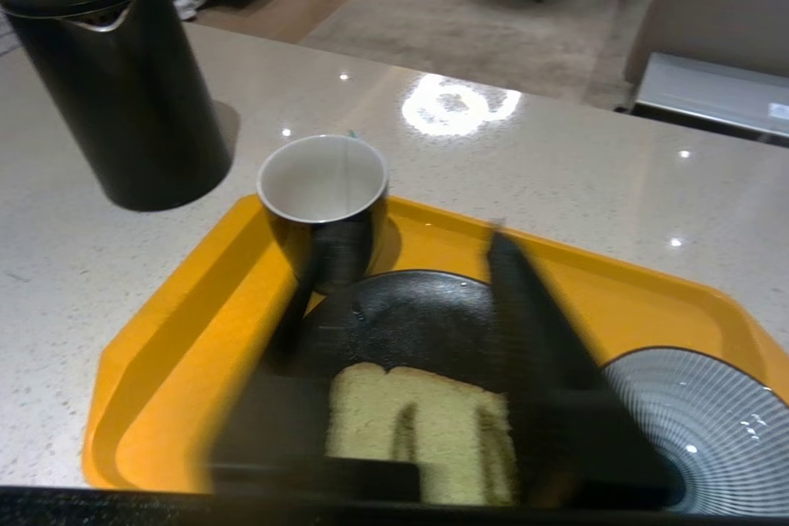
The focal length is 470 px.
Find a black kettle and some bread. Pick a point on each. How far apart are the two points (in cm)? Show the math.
Black kettle: pixel (123, 103), depth ≈ 37.2 cm
Bread: pixel (414, 431), depth ≈ 28.0 cm
Offset in the image plane ≈ 31.8 cm
Depth offset = 37.2 − 28.0 = 9.2 cm
Distance = √(offset in the image plane² + depth offset²) = √(31.8² + 9.2²) = 33.1 cm
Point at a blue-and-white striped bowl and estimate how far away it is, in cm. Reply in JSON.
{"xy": [721, 431], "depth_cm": 26.5}
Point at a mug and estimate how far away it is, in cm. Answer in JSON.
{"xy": [326, 204], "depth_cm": 37.1}
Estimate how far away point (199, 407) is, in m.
0.325
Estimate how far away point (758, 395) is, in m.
0.256
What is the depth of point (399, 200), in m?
0.427
